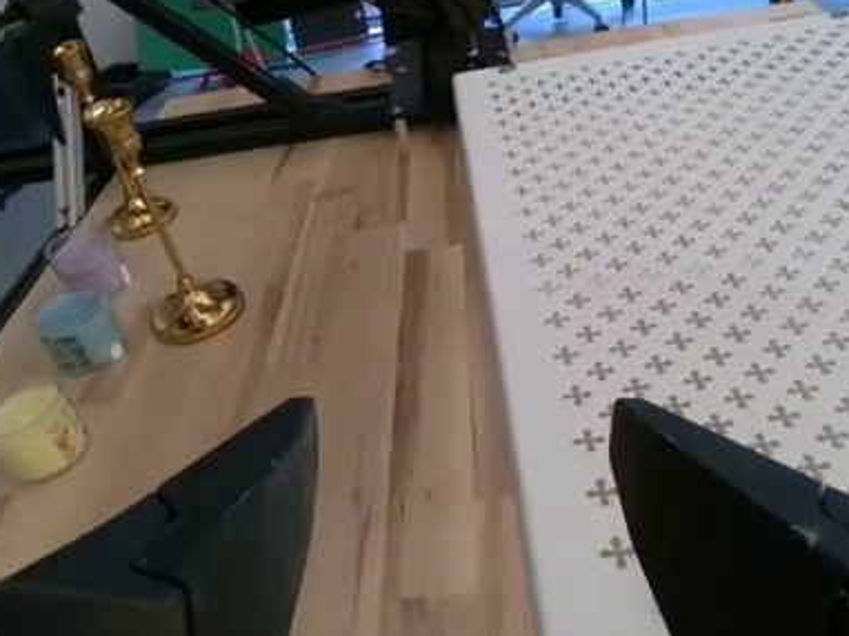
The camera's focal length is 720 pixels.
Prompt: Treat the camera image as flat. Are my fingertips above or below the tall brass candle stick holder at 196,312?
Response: Below.

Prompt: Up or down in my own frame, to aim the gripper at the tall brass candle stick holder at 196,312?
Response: Down.

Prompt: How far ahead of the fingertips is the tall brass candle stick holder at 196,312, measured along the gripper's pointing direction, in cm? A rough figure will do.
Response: 38 cm.

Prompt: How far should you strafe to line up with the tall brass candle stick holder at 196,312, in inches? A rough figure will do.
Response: Left 6 in.

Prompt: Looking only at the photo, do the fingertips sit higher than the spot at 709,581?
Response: Yes.

